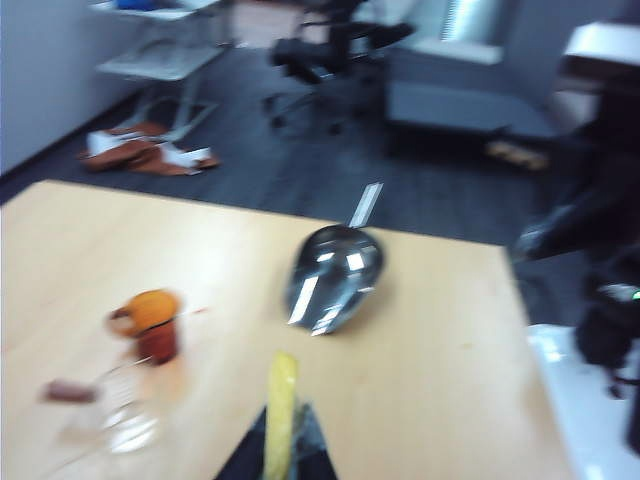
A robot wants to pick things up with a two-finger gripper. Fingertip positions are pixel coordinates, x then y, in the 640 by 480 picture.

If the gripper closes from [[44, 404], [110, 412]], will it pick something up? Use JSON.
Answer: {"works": true}

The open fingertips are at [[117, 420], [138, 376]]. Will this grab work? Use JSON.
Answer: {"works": false, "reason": "misses"}

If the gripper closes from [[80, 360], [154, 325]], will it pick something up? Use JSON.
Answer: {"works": false, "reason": "finger_hits_object"}

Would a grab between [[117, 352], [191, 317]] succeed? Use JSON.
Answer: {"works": true}

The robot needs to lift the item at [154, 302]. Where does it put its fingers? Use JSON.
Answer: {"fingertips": [[103, 341], [191, 321]]}

